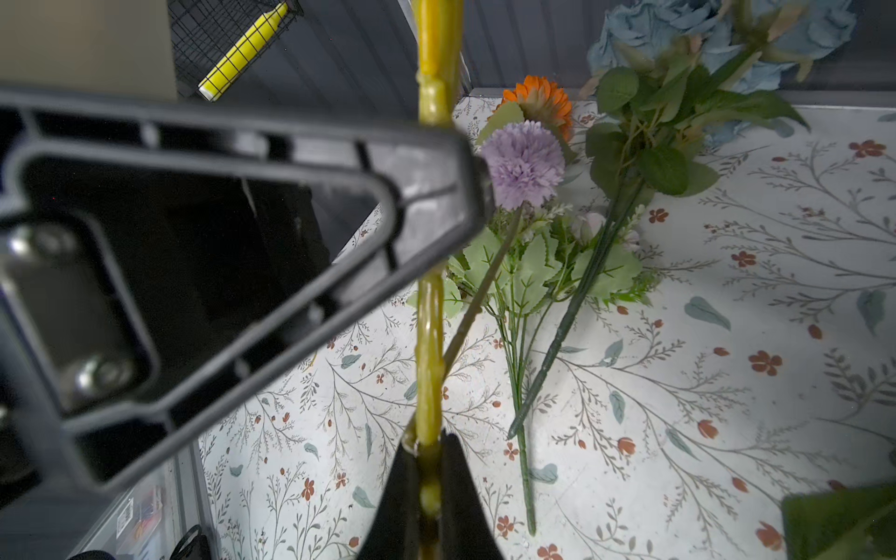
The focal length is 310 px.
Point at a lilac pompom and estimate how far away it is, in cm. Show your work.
Position in the image: (521, 150)
Edges: (513, 123), (537, 206)
Span in the image = sqrt((537 - 513)**2 + (206 - 123)**2) = 86 px
Actual span ~ 5.9 cm
Distance = focal length * actual span / span in the image = 310 * 5.9 / 86 = 21.3 cm
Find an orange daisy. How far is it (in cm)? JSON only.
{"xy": [542, 100], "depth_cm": 32.8}
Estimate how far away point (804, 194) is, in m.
0.259
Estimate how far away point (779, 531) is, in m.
0.184
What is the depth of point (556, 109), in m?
0.328
